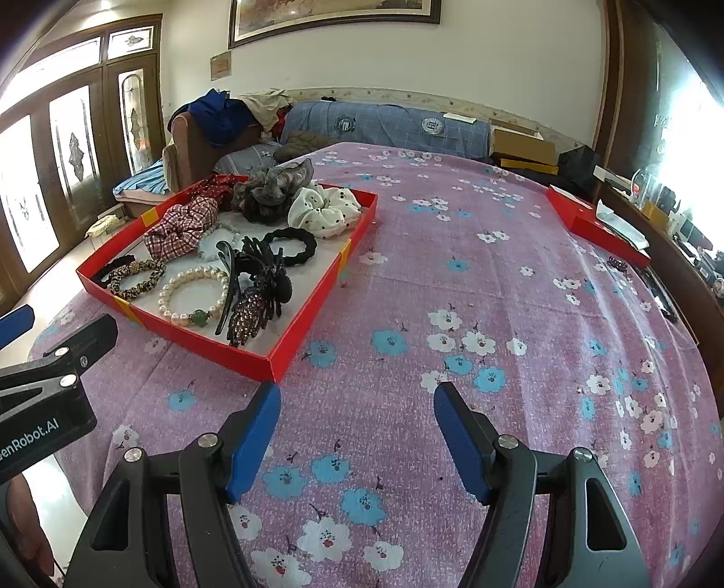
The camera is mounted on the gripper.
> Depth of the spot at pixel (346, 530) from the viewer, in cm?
10.2 centimetres.
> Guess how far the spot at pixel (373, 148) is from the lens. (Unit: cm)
64.6 centimetres.
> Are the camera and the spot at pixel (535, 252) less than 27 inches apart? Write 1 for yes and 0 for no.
1
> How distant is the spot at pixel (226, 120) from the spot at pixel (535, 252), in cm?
184.1 centimetres.
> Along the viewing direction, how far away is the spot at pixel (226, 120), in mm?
1297 millimetres.
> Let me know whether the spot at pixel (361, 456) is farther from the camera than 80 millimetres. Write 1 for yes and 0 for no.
1
